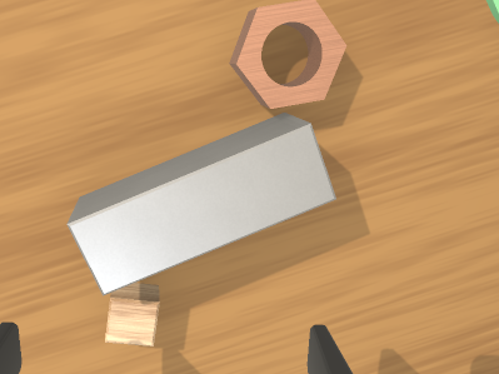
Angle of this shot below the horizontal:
74 deg
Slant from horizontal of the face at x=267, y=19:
0 deg
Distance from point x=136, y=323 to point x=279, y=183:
7cm
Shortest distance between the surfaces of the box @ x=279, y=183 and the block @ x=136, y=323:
1cm
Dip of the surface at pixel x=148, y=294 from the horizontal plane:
90 deg
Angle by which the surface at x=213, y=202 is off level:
0 deg
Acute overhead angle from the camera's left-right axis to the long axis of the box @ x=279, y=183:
21 deg
